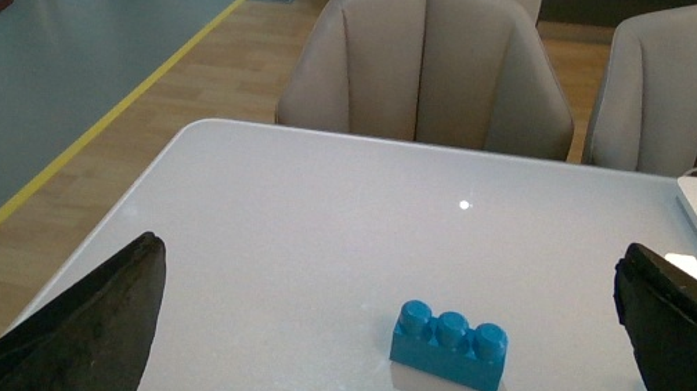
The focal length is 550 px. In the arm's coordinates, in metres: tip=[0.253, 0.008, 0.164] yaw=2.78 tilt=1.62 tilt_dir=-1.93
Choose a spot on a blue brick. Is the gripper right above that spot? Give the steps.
Blue brick: pixel (450, 344)
Where the gripper would land: below the image
Error right in the image ≈ 0.089 m
Error up in the image ≈ 0.241 m
Image right, in the arm's axes = (cos(yaw), sin(yaw)) = (cos(2.78), sin(2.78)) = (-0.935, 0.354)
Image up, in the arm's axes = (-sin(yaw), cos(yaw)) = (-0.354, -0.935)
Move = error right × image right + error up × image up = 0.089 × (-0.935, 0.354) + 0.241 × (-0.354, -0.935) = (-0.169, -0.194) m
Target = tip + move = (0.253, 0.008) + (-0.169, -0.194) = (0.084, -0.186) m
Length of the move = √((-0.169)² + (-0.194)²) = 0.257 m
Lined up (within 0.02 m)? 0.257 ≥ 0.02, so no
